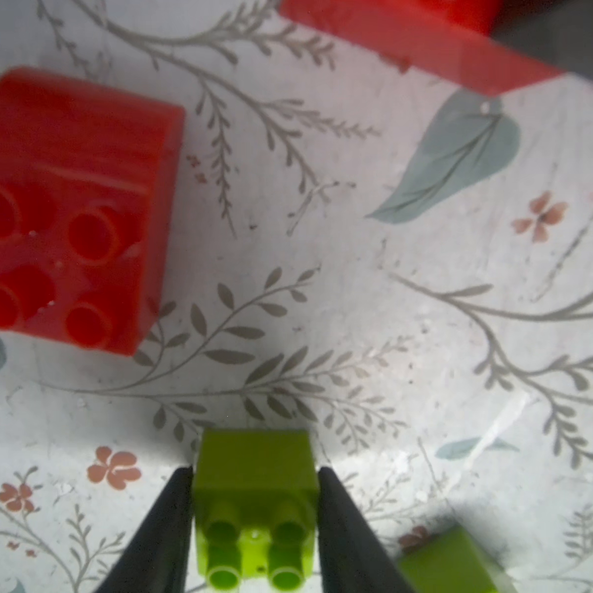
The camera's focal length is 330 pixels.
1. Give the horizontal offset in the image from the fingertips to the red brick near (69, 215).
Maybe 3.3 centimeters left.
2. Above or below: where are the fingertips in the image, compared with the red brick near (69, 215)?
The fingertips appear below the red brick near (69, 215) in the image.
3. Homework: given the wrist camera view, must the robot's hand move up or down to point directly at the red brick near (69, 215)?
Up.
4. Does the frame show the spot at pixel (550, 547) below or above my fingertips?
In the frame, the spot at pixel (550, 547) is below the fingertips.
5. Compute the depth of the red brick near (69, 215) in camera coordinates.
Looks like 6.0 centimeters.
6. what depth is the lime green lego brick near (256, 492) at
Its depth is about 8.1 centimeters.
